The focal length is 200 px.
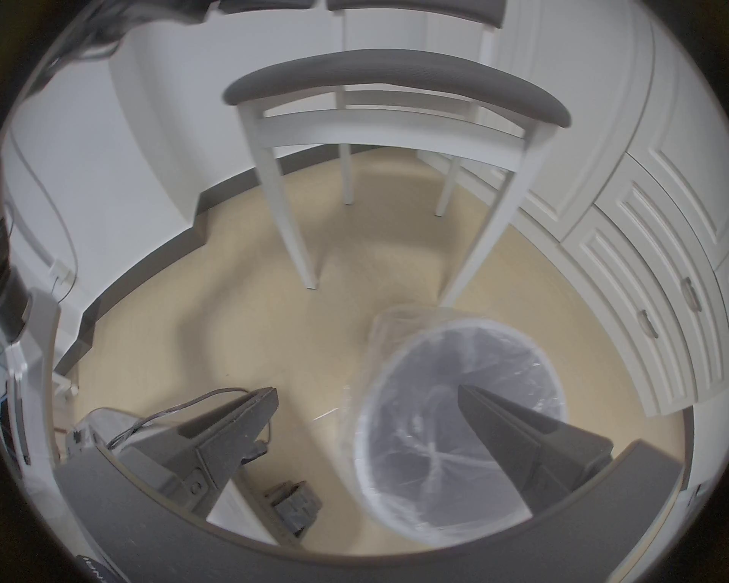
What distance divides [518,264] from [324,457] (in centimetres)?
73.7

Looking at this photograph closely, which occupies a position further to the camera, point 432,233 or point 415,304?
point 432,233

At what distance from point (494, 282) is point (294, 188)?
2.738 ft

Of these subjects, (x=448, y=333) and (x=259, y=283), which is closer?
(x=448, y=333)

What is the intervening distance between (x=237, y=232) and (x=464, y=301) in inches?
31.09

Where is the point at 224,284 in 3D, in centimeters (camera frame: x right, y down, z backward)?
(-43.0, -2.3, -52.2)

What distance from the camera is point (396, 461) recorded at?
17.4 cm

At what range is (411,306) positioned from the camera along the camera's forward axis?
47.4 centimetres

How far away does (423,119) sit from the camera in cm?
14.8

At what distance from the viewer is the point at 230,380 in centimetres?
38.3

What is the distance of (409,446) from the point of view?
0.199 meters

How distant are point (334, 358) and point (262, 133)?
41.1 cm

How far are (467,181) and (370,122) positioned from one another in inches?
29.50

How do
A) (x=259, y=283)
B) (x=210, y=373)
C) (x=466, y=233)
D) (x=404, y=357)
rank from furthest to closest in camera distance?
1. (x=466, y=233)
2. (x=259, y=283)
3. (x=210, y=373)
4. (x=404, y=357)

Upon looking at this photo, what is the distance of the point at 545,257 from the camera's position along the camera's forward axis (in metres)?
0.547

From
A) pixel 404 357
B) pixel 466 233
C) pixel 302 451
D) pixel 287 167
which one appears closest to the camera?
pixel 404 357

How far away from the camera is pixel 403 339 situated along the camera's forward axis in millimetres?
198

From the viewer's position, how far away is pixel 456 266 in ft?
1.719

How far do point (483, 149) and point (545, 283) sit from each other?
0.576m

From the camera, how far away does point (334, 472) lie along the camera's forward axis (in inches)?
11.50

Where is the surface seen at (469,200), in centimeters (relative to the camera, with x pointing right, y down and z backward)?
(42.5, -37.4, -70.0)

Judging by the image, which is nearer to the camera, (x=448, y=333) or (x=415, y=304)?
(x=448, y=333)

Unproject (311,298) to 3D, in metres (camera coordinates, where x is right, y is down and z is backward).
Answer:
(-0.136, 0.017, -0.488)
